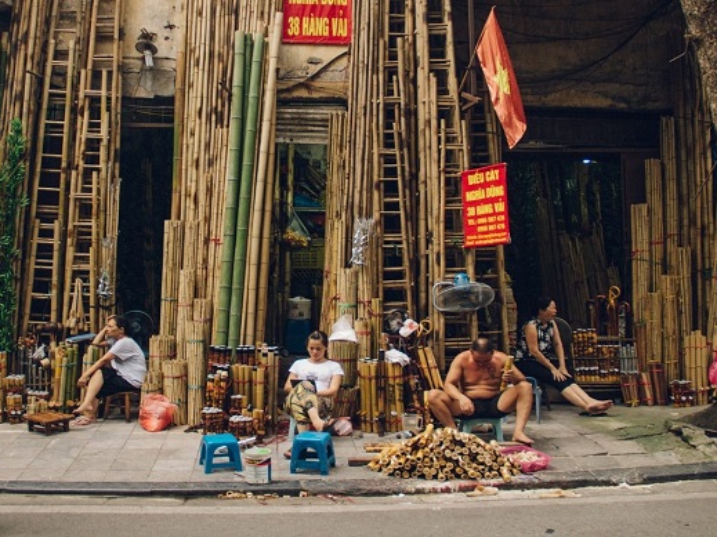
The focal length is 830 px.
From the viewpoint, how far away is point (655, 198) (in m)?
11.1

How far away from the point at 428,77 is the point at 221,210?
298 cm

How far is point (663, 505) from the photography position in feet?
21.1

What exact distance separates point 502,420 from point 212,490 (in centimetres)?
317

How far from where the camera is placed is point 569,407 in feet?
33.2

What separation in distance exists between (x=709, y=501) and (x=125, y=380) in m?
5.75

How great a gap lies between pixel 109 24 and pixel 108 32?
0.11 meters

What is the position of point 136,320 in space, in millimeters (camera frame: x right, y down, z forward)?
(-2857, 676, 10495)

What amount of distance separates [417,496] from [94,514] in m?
2.50

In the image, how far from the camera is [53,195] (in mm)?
10080

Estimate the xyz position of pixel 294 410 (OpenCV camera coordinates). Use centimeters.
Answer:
(-62, 138, 803)

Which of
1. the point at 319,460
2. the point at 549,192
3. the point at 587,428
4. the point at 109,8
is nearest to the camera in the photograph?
the point at 319,460

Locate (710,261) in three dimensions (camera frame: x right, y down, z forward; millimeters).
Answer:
(4434, -87, 11047)

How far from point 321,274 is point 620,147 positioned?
457 centimetres

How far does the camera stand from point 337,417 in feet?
28.1

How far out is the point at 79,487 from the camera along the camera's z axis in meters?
6.57

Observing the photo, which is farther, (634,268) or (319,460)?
(634,268)

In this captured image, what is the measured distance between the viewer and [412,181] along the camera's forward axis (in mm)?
10144

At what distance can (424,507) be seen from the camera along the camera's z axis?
632 centimetres

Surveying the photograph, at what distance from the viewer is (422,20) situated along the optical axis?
10322 mm

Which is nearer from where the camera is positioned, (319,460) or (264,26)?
(319,460)

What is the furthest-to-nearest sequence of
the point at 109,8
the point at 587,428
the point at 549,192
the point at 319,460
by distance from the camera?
the point at 549,192 → the point at 109,8 → the point at 587,428 → the point at 319,460

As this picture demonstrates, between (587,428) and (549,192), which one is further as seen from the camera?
(549,192)
